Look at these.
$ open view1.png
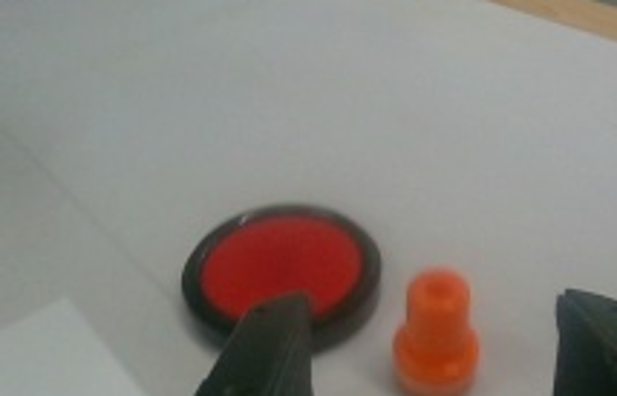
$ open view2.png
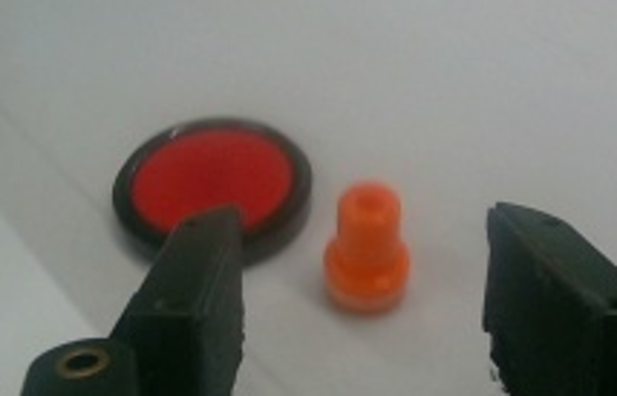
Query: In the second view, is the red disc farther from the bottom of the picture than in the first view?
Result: Yes
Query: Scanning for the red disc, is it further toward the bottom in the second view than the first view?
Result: No
